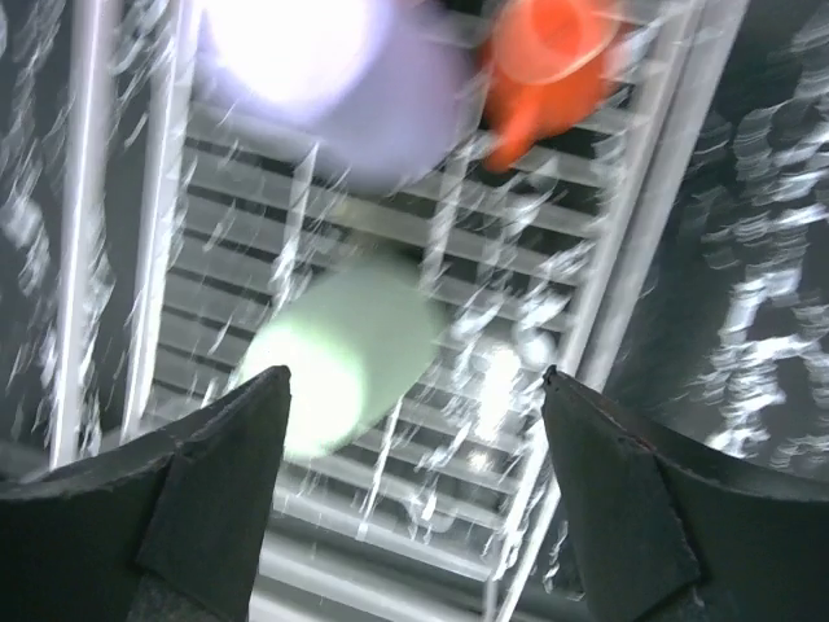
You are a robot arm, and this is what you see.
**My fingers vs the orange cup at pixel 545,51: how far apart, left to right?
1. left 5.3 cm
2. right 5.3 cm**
2. right 5.3 cm

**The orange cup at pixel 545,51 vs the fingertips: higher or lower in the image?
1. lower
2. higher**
2. higher

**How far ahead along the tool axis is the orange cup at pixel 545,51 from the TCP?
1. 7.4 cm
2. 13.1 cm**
2. 13.1 cm

